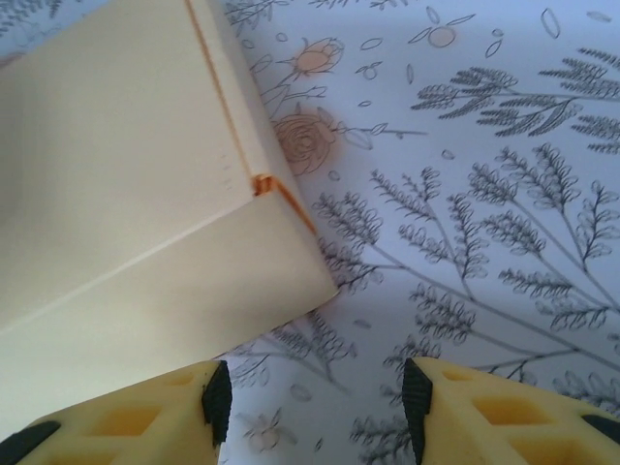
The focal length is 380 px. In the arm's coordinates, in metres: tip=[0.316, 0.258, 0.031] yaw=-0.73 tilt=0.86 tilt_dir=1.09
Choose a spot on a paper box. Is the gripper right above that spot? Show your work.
Paper box: at (158, 239)
Going straight down, the gripper lands at: (335, 377)
Gap right in the picture ~ -0.032 m
Gap up in the picture ~ 0.031 m
Picture right, in the arm's axes = (cos(yaw), sin(yaw)) = (cos(-0.73), sin(-0.73)) = (0.745, -0.667)
Picture up, in the arm's axes = (-sin(yaw), cos(yaw)) = (0.667, 0.745)
Move = gap right * picture right + gap up * picture up = -0.032 * (0.745, -0.667) + 0.031 * (0.667, 0.745) = (-0.003, 0.044) m
Target = tip + move = (0.316, 0.258) + (-0.003, 0.044) = (0.313, 0.302) m
Distance to move = sqrt((-0.003)**2 + 0.044**2) = 0.044 m
Lined up (within 0.02 m)? 0.044 >= 0.02, so no
